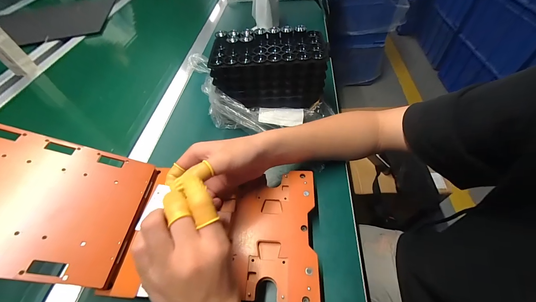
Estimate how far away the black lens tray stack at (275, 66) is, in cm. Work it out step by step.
Opposite edges: (207, 66), (327, 66)
True size ≈ 22.1 cm
Size in the image = 327 − 207 = 120 px
Focal length ≈ 230 px
Depth = focal length × true size ÷ size in the image = 230 × 22.1 ÷ 120 = 42.4 cm
